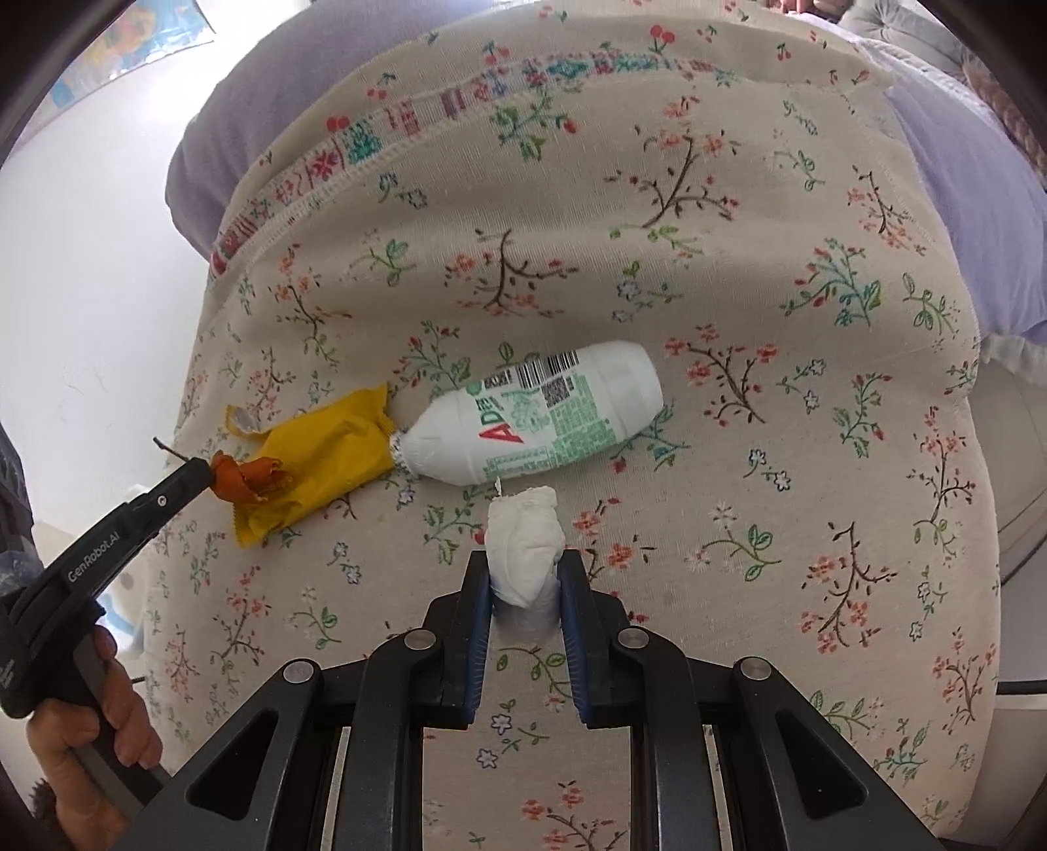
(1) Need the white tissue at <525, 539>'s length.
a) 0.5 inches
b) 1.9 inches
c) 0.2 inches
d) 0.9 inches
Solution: b
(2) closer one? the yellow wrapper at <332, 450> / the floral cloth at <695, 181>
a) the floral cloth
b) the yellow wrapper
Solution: a
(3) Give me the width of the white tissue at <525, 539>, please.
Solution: 0.7 inches
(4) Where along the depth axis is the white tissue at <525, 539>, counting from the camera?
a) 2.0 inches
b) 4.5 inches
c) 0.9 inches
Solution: b
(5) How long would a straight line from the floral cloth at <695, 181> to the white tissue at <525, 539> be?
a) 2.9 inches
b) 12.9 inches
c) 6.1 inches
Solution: c
